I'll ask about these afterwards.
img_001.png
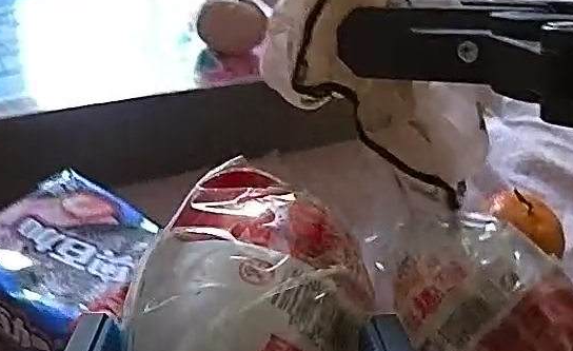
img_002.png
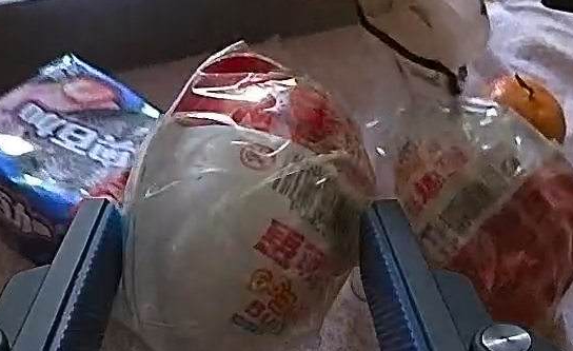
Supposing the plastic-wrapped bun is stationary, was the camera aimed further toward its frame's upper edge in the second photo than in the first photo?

no

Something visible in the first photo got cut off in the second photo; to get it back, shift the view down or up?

up

